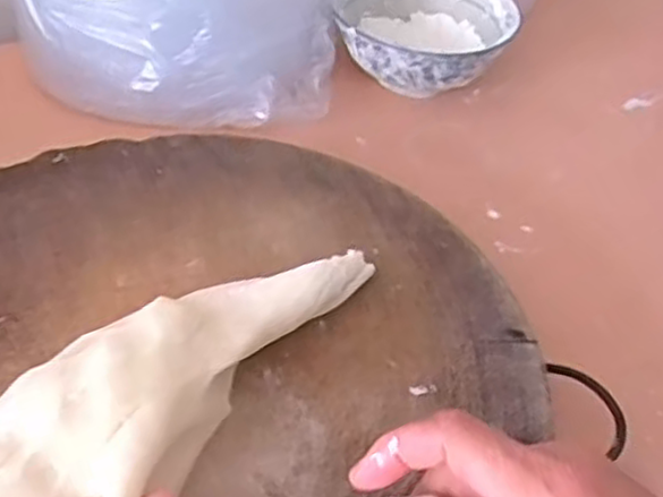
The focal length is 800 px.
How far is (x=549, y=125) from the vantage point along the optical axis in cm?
62.4

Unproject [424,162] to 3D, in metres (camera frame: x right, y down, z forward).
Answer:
(0.067, -0.062, 0.579)

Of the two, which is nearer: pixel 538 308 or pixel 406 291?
pixel 406 291

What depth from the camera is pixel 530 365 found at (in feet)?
1.277

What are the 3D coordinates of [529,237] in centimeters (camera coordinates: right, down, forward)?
(12.9, -0.7, 52.0)

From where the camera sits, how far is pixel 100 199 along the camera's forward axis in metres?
0.458

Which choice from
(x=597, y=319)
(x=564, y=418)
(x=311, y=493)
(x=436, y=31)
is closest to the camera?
(x=311, y=493)

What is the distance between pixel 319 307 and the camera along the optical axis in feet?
1.239

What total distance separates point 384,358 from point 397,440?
12.4cm

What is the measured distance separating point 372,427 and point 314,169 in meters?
0.186

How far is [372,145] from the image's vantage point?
585 millimetres

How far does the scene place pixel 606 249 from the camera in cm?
51.2

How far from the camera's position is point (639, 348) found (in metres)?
0.455

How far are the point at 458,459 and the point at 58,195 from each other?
30.0 centimetres

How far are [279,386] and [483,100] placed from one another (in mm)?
358

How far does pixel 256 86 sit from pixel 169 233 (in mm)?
176

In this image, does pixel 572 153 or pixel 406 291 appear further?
pixel 572 153

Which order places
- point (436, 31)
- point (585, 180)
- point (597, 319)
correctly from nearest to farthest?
1. point (597, 319)
2. point (585, 180)
3. point (436, 31)

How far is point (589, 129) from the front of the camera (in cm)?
61.9

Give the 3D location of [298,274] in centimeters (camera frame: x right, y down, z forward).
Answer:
(-1.5, 1.2, 37.6)

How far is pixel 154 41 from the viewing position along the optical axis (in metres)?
0.527

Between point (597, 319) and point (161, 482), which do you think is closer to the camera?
point (161, 482)

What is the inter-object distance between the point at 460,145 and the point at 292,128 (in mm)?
128
